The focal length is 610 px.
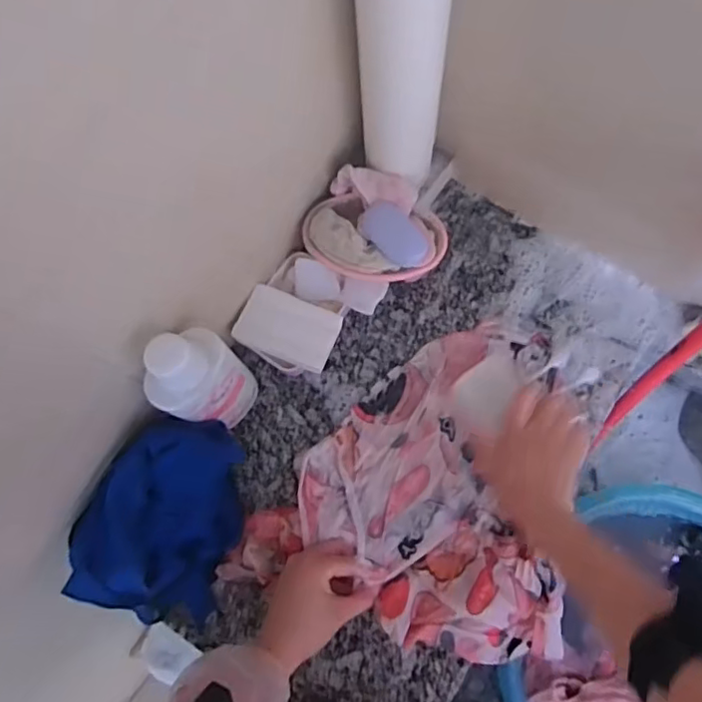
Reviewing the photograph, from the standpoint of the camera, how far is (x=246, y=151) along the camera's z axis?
514 millimetres

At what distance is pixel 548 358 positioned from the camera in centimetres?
68.9

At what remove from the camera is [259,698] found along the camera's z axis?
1.649 feet

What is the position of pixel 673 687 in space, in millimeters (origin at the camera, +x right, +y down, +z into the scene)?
(218, 225, 412)

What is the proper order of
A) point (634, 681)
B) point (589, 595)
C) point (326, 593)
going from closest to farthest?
point (634, 681) < point (326, 593) < point (589, 595)

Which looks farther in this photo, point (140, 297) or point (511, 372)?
point (511, 372)

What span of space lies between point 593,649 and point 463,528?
0.229 metres

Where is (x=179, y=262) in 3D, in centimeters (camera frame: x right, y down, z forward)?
(-14.6, -7.7, 52.2)

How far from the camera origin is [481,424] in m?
0.655

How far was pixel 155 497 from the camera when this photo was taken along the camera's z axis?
0.571 meters

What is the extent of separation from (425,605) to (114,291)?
432 mm

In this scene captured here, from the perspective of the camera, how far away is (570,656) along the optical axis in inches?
27.80

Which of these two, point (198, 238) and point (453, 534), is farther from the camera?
point (453, 534)

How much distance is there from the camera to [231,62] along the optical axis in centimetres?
43.9

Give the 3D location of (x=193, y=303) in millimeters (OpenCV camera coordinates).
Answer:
(-145, -45, 568)

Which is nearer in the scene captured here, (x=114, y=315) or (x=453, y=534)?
(x=114, y=315)

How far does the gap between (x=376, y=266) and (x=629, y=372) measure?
12.44 inches

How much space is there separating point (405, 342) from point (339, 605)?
28.6cm

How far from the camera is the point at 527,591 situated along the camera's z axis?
2.097ft

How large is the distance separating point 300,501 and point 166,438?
157 millimetres

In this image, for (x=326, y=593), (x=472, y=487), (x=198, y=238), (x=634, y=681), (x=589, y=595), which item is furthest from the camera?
(x=589, y=595)

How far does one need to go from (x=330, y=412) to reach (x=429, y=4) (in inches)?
16.53

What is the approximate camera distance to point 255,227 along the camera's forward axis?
1.941 ft
